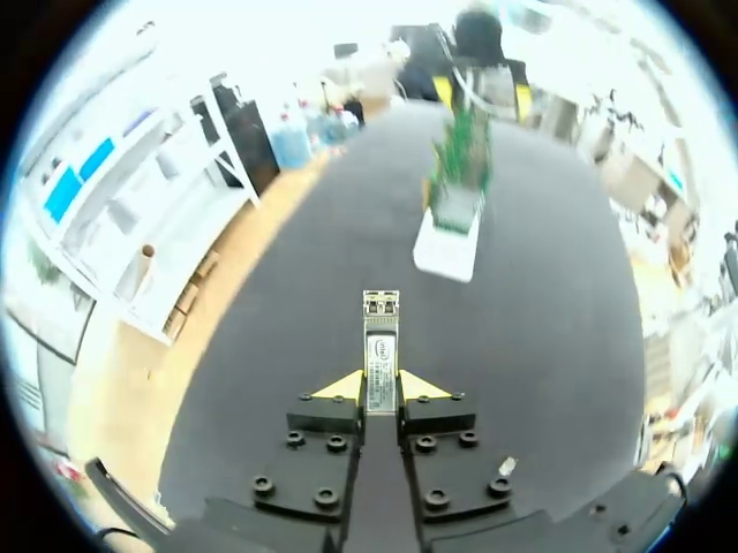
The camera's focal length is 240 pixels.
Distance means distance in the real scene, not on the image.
(1) Measure how far the spot at 246,139 and the spot at 287,174 are from each other. Tell me briefly.
Solution: Just about 50.2 cm.
(2) Measure the straight-line distance from the spot at 210,114 to the spot at 540,173. Tell me briefly.
Solution: 166.0 cm
(3) I need to know: is the spot at 210,114 nearer the camera than the spot at 369,80 is? True or false?
Solution: True
(4) I'm trying to figure out how much farther back the spot at 220,144 is than the spot at 324,256. Any idea? Answer in a sentence.
Solution: The spot at 220,144 is farther by 70.6 cm.
(5) I'd like the distance from the camera to the spot at 246,139. Answer in a sentence.
Solution: I'd estimate 126.5 cm.
